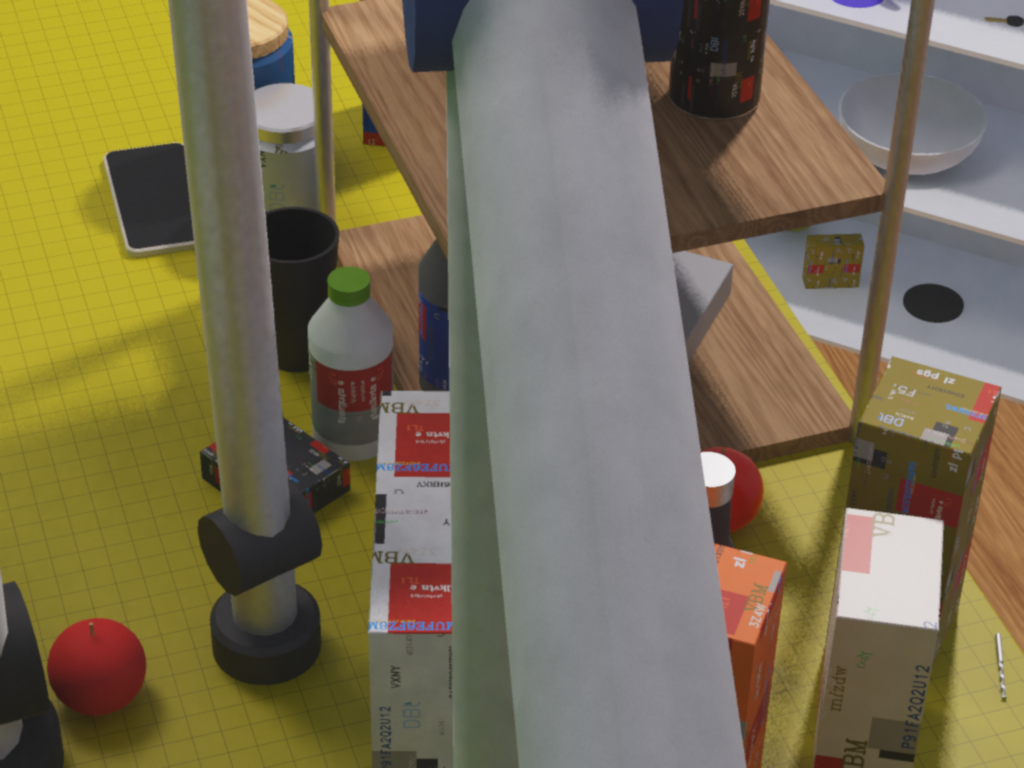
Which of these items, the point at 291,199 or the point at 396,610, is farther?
the point at 291,199

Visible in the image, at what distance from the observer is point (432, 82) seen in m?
1.740

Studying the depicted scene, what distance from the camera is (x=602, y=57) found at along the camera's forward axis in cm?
91.9

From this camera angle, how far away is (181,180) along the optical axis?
2015 mm

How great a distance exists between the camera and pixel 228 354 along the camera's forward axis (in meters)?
1.432

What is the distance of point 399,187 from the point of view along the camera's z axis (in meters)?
2.027

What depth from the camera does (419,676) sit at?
143.6 centimetres

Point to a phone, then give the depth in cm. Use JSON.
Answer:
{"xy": [151, 198], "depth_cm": 199.4}

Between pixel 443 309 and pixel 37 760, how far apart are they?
448 millimetres

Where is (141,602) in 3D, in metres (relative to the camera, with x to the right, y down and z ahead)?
(-0.254, 0.150, 1.646)

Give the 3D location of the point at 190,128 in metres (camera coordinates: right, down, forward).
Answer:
(-0.180, -0.143, 1.341)

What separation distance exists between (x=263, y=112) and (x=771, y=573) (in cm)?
70.3

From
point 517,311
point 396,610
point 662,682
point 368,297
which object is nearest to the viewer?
point 662,682

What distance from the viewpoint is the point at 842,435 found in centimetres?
178.2

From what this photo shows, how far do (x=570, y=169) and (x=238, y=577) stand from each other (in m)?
0.692

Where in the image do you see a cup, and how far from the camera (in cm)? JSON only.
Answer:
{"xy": [298, 276], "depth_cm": 176.7}

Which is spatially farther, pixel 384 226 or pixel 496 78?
pixel 384 226

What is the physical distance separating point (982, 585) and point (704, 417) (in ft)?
4.277

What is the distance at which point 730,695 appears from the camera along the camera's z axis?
80.1 centimetres
